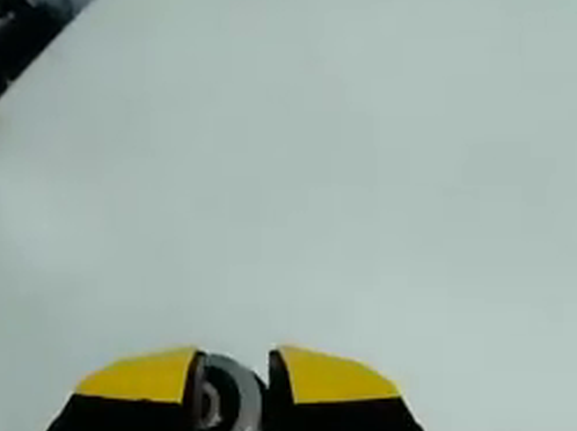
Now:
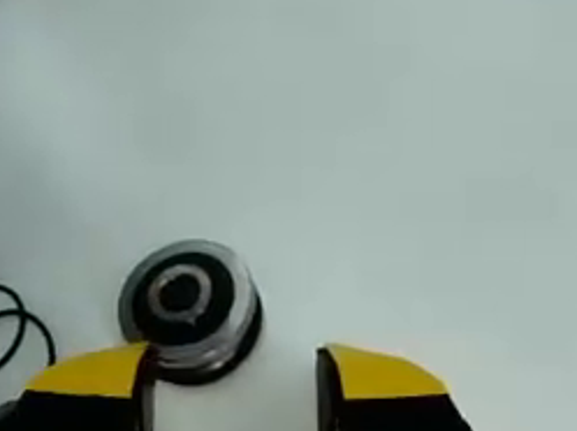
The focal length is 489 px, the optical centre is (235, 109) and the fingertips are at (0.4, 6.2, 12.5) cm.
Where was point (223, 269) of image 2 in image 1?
[225, 376]
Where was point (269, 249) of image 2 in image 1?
[282, 311]
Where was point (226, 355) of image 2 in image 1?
out of view
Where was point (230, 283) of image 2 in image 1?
[235, 389]
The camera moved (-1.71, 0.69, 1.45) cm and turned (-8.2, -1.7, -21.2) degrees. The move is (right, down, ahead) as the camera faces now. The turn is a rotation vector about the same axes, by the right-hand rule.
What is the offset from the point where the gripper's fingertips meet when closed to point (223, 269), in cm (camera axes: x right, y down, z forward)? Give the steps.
Match in image 1: (225, 376)
Lens distortion: too large to triangulate
Depth ≈ 13.6 cm
Right of the camera ≈ -0.4 cm
Down from the camera ≈ 4.6 cm
Offset = (right, down, depth) - fingertips = (-0.4, 4.6, 13.6) - (0.4, 6.2, 12.5) = (-0.8, -1.6, 1.1) cm
Between the fingers? maybe
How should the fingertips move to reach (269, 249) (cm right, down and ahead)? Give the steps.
Match in image 1: (282, 311)
Lens distortion: too large to triangulate
Depth ≈ 16.1 cm
Right of the camera = (x - centre x) * depth / focal length = (269 - 235) * 16.1 / 489 = 1.1 cm
Down from the camera = (y - centre y) * depth / focal length = (249 - 109) * 16.1 / 489 = 4.6 cm
Offset = (right, down, depth) - fingertips = (1.1, 4.6, 16.1) - (0.4, 6.2, 12.5) = (0.7, -1.6, 3.6) cm
Between the fingers? no
